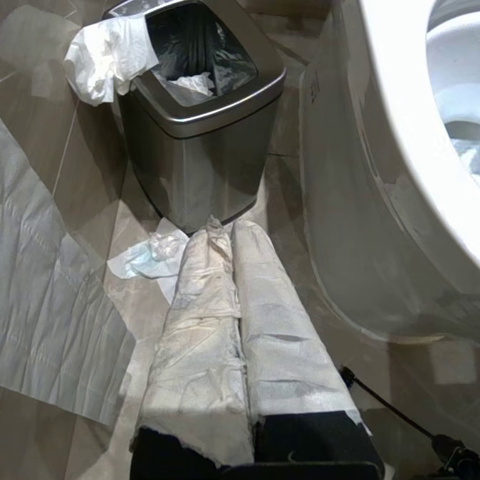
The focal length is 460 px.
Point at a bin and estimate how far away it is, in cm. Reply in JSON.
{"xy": [204, 143], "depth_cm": 59.0}
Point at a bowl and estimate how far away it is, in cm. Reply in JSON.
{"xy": [397, 128], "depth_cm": 37.7}
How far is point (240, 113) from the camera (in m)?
0.56
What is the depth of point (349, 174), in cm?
61.3
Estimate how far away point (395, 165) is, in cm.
38.6
